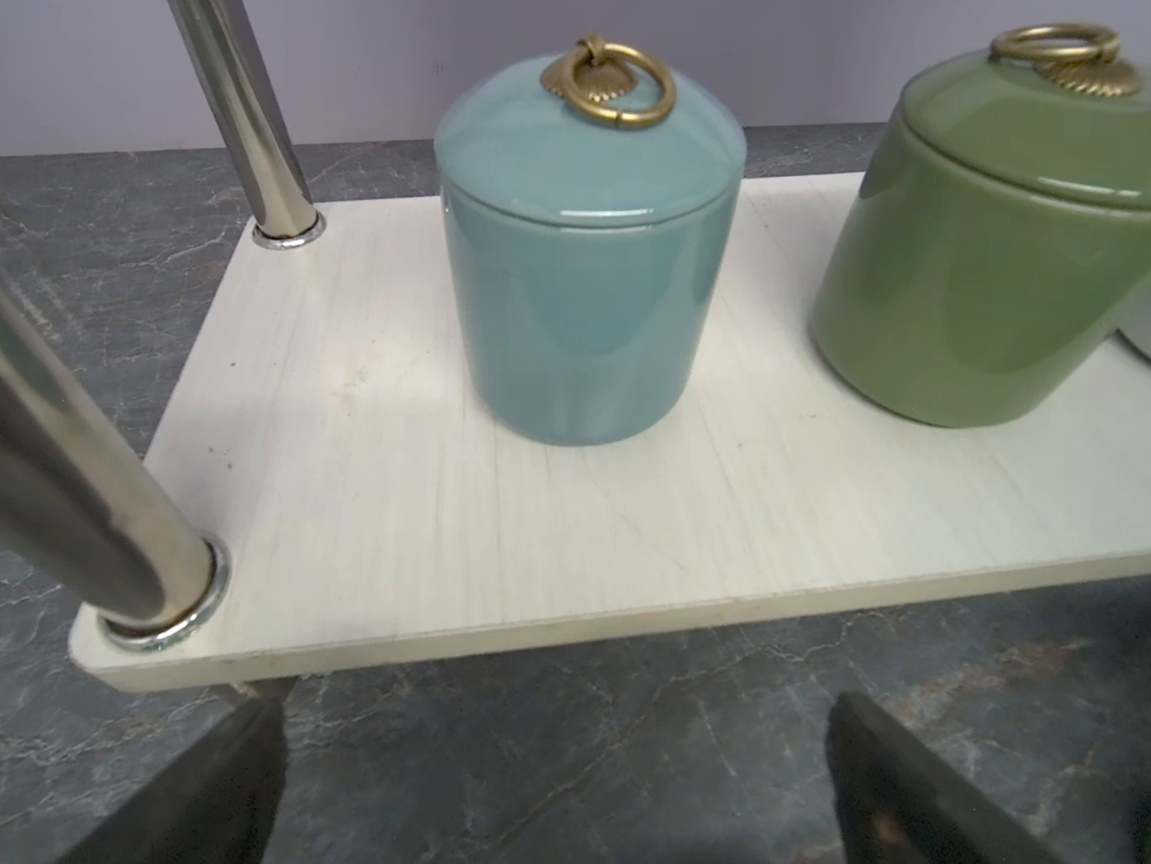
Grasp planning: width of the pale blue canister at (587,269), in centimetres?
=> 6.8 centimetres
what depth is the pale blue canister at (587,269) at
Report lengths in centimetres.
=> 12.2 centimetres
